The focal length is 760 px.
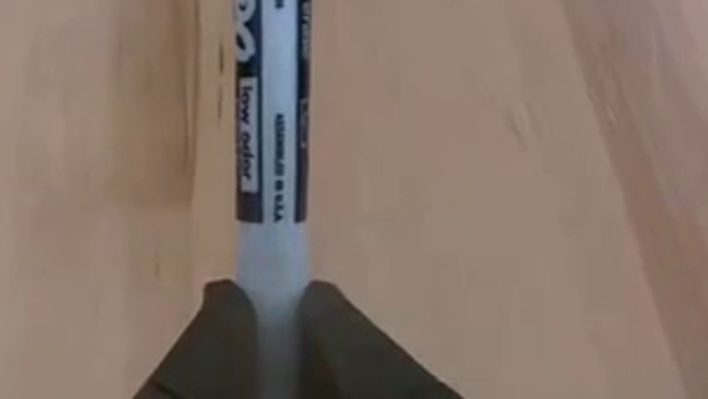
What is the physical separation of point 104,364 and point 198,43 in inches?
3.72

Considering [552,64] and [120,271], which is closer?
[120,271]

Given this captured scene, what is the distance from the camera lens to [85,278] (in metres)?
0.176

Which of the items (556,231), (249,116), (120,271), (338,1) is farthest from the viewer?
(338,1)

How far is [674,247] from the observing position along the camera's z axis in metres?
0.208

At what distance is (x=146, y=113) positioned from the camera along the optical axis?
19.9 centimetres

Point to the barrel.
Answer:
(273, 43)

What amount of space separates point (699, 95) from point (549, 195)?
57 millimetres

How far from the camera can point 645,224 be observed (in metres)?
0.210

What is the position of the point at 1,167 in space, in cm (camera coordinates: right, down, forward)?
(-9.1, -0.8, 18.4)

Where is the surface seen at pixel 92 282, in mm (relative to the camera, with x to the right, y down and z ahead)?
(-63, 20, 175)

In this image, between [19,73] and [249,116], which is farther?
[19,73]

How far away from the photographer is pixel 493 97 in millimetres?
220

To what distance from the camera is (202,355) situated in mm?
80

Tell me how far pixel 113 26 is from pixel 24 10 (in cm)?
2.7

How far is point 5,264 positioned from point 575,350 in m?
0.136

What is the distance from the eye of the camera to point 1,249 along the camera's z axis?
17.4 cm

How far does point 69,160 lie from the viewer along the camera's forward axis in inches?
7.42
